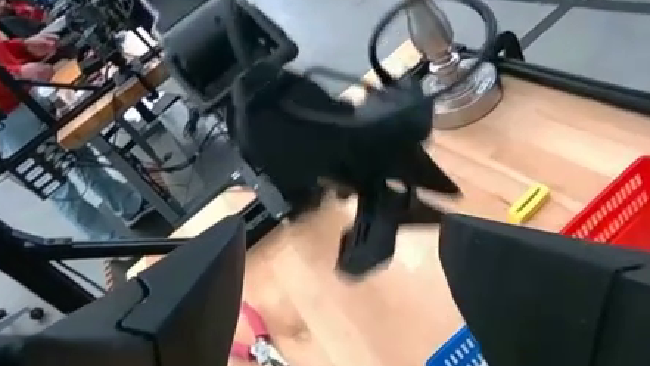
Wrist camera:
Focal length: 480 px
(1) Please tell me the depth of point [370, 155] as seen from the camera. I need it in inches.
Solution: approximately 13.4 inches
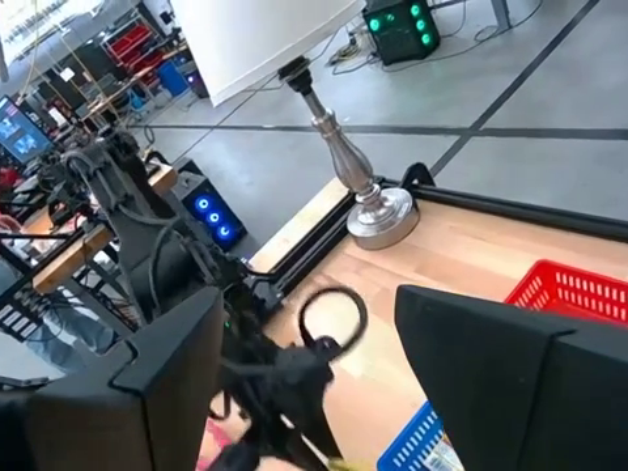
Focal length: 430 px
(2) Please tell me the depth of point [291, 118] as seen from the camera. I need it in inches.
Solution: approximately 165.7 inches
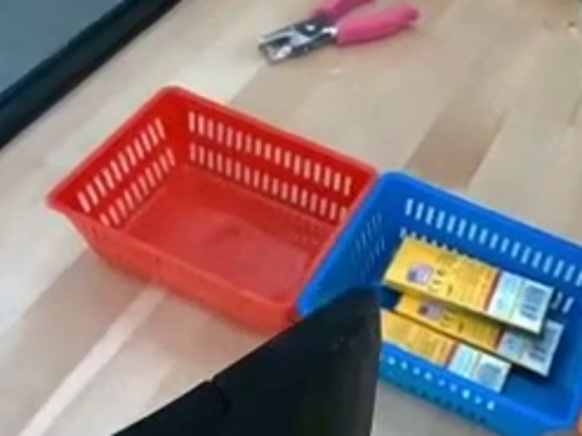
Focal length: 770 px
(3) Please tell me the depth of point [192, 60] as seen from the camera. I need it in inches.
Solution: approximately 24.4 inches
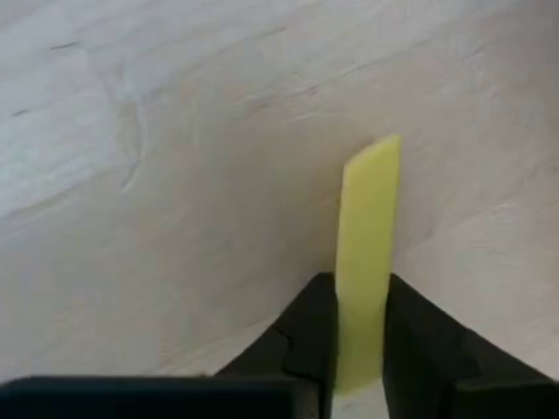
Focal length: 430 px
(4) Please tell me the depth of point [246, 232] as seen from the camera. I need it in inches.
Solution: approximately 4.3 inches
